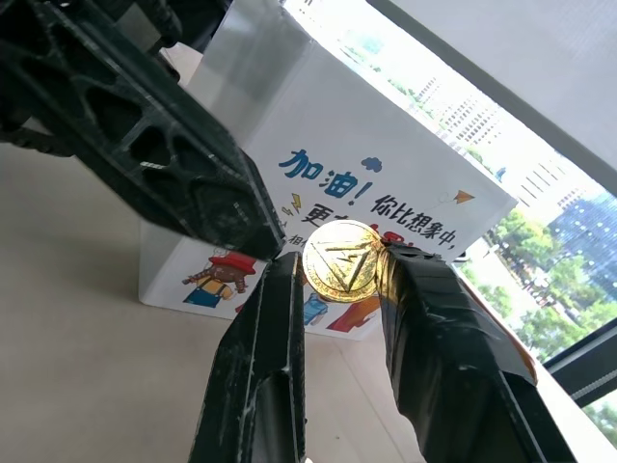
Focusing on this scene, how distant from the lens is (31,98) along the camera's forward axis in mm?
73

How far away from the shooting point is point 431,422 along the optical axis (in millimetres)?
63

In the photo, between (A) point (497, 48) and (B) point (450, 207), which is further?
(A) point (497, 48)

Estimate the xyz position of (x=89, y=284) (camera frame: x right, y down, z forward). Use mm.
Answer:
(-96, 24, 169)

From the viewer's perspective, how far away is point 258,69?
0.148 m

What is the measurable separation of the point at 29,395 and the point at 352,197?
14.0cm

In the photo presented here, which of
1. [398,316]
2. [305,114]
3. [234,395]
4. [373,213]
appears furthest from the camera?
[373,213]

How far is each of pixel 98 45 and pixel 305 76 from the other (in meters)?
0.072

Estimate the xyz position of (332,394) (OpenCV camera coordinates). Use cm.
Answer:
(1.7, 9.3, 21.5)

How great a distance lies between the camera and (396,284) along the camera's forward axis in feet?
0.271

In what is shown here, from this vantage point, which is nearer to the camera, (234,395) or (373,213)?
(234,395)

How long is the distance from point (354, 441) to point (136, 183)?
0.597ft

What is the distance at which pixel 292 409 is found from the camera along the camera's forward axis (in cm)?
6.1

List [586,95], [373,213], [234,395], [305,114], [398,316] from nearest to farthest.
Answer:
[234,395] < [398,316] < [305,114] < [373,213] < [586,95]

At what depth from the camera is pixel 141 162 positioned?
0.242 ft

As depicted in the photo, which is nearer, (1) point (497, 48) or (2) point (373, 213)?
(2) point (373, 213)

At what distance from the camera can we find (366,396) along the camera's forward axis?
0.232m

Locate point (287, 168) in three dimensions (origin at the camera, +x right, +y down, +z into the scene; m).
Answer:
(-0.006, -0.024, 0.146)

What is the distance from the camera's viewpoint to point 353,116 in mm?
141

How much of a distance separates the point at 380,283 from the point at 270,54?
0.326ft

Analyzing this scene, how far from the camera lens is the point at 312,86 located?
0.129 metres

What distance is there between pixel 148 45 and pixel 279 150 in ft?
0.176
